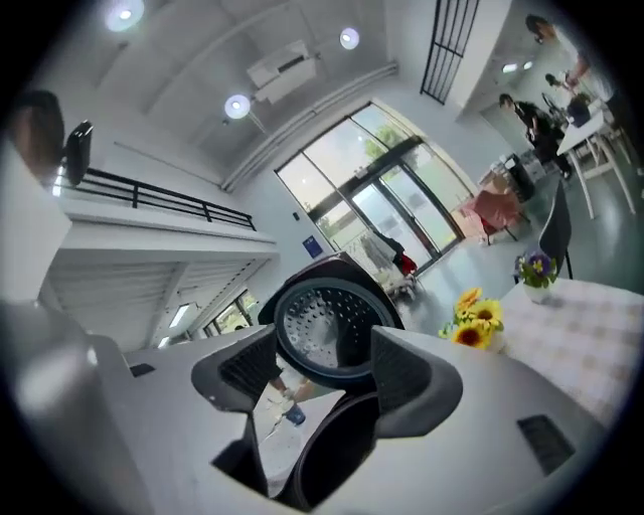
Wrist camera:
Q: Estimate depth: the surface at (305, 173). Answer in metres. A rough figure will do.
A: 3.58 metres
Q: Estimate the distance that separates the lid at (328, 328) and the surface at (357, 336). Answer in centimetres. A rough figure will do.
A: 6 centimetres
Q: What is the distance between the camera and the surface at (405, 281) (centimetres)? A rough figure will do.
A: 254 centimetres
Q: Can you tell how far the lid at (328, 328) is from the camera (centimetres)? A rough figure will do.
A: 28 centimetres
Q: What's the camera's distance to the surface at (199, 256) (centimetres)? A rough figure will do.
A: 171 centimetres
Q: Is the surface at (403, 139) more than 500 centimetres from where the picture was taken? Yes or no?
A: no
